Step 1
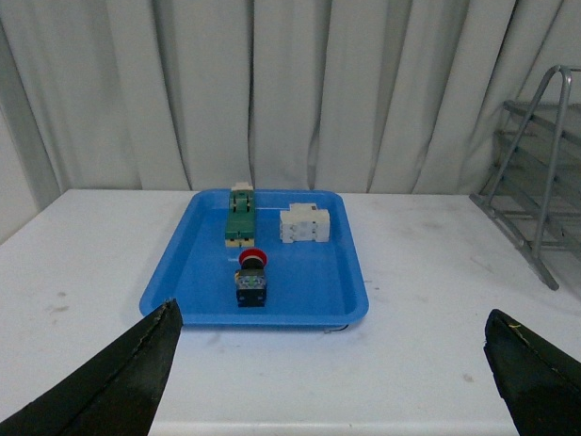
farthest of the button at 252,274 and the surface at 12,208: surface at 12,208
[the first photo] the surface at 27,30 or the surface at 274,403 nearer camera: surface at 274,403
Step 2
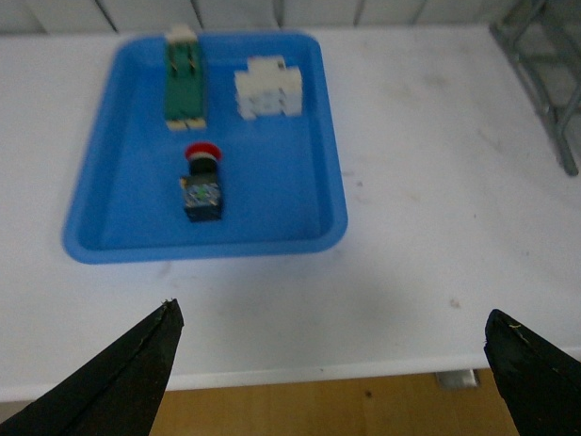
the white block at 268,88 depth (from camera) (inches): 16.4
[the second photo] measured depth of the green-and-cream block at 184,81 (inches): 16.9
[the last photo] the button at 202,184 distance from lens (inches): 13.8
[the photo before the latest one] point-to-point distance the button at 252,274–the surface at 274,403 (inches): 6.1
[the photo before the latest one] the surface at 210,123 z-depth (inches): 25.7
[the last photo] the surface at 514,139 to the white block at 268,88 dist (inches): 11.4
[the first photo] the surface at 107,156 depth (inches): 27.6
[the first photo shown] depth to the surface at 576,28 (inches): 22.8
